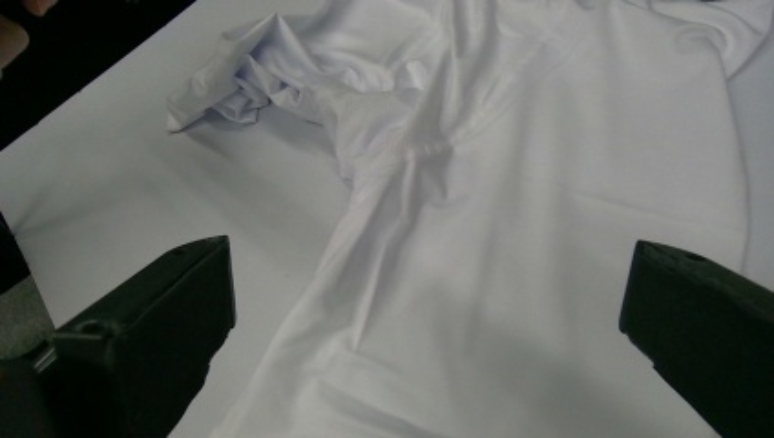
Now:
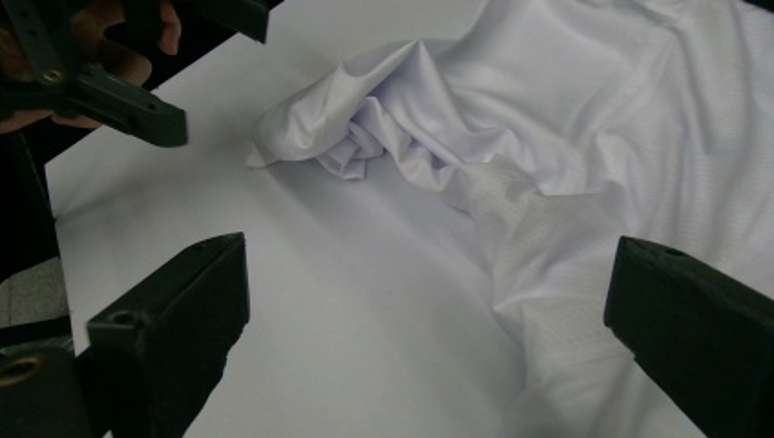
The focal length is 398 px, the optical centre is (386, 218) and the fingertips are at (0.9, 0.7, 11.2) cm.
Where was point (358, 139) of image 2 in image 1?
[246, 91]
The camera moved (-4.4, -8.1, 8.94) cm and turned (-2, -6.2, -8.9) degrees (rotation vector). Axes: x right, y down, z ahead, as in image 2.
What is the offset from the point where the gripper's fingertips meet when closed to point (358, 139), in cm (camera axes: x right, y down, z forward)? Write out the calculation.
Match in image 1: (246, 91)
Lens distortion: small
With the camera's turn undone = (246, 91) rotated by (2, 6.2, 8.9) degrees = (313, 63)
Parallax in y = 63 − 139 = -76 px
Pixels from centre = 63 − 218 = -155 px
Depth = (focal length × move down − pixels from centre × move ahead) / parallax = (398 × (-8.1) − (-155) × 8.94) / (-76) = (-3223.8 − (-1385.7)) / (-76) = -1838.1 / (-76) = 24.2 cm
Right of the camera = (x − centre x) × depth / focal length = (358 − 386) × 24.2 / 398 = -1.7 cm
Down from the camera = (y − centre y) × depth / focal length = (139 − 218) × 24.2 / 398 = -4.8 cm
Offset = (right, down, depth) − fingertips = (-1.7, -4.8, 24.2) − (0.9, 0.7, 11.2) = (-2.6, -5.5, 13.0) cm
Between the fingers? no
